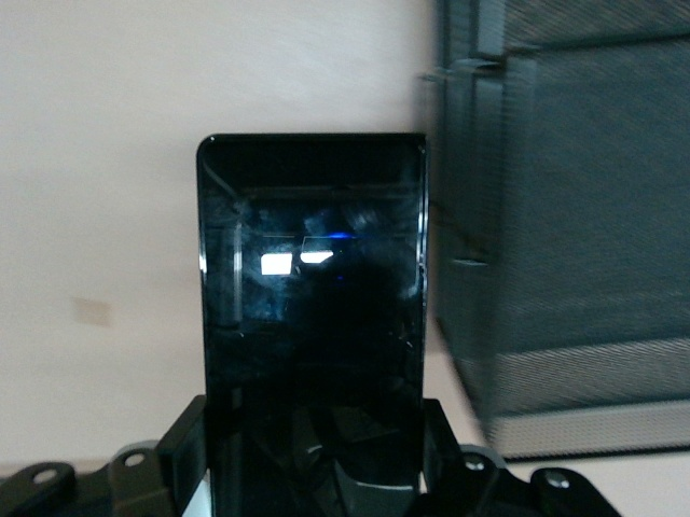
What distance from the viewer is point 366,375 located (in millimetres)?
127

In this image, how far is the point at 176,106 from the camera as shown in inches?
11.58

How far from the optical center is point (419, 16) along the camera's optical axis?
0.280m

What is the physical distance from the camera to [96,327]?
35.3 centimetres

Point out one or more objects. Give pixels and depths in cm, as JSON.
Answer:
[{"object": "slab phone", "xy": [312, 323], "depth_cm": 12.6}]

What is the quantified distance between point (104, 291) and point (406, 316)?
12.14 inches

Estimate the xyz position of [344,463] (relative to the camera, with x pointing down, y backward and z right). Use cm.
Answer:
(6.3, -12.9, -0.1)

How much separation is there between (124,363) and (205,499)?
24.2 cm

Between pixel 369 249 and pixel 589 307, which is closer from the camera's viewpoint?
pixel 369 249

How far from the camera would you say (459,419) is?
40.1 centimetres

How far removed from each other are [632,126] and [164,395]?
44.8cm

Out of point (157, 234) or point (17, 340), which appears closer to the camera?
point (157, 234)

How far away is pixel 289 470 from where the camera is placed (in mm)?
130

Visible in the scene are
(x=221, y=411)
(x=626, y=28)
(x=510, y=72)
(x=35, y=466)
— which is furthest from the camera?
(x=626, y=28)

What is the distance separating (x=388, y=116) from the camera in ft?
0.993

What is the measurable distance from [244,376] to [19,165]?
29.4 centimetres

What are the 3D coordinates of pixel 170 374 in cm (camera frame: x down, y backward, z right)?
(10.2, -37.2, -15.9)

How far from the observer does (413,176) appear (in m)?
0.120
